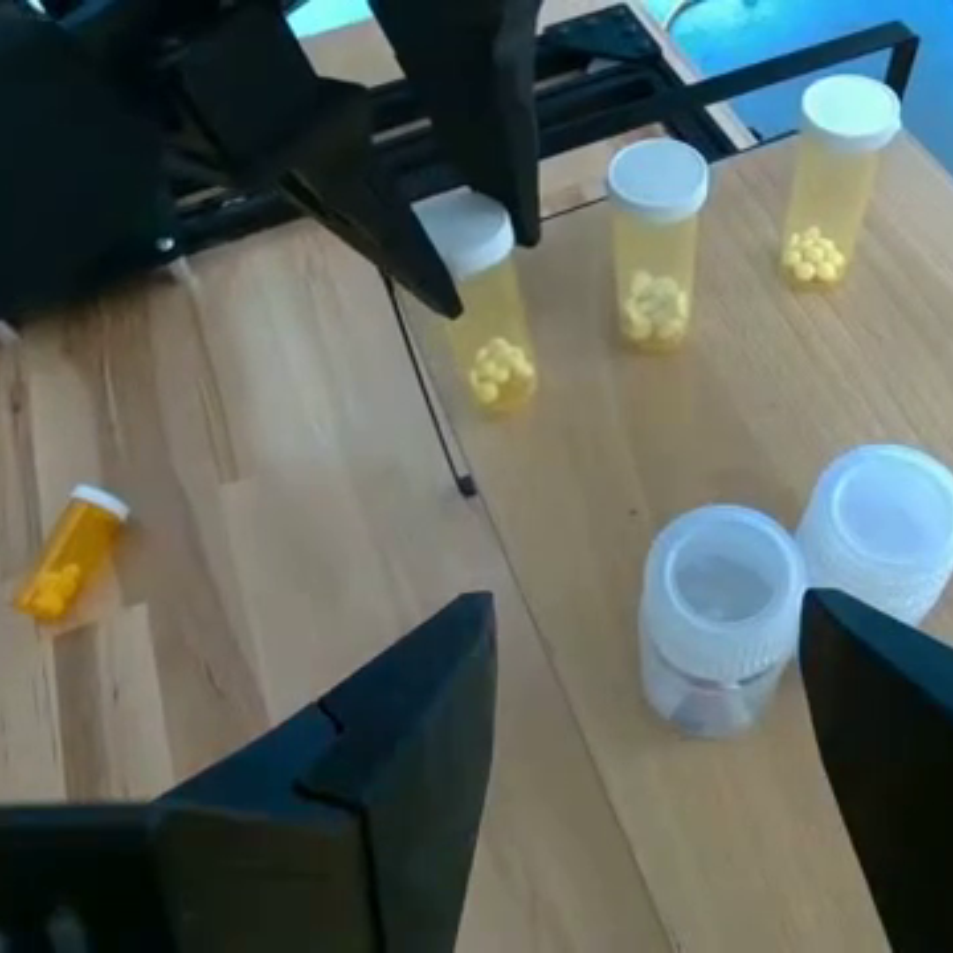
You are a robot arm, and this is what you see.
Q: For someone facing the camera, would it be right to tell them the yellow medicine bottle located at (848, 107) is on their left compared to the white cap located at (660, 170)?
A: yes
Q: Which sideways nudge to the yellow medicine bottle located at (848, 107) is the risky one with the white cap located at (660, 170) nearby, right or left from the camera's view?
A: left
